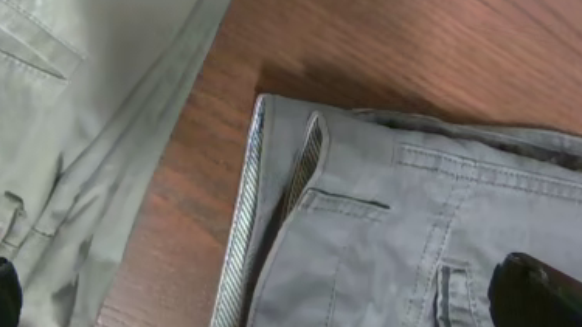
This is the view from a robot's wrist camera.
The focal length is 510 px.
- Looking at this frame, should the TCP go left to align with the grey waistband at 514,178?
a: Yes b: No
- b: No
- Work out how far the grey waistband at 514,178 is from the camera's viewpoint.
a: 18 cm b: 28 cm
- b: 28 cm
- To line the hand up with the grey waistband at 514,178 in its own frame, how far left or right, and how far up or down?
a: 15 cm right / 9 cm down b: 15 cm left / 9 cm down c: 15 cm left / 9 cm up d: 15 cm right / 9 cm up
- a: 15 cm right / 9 cm down
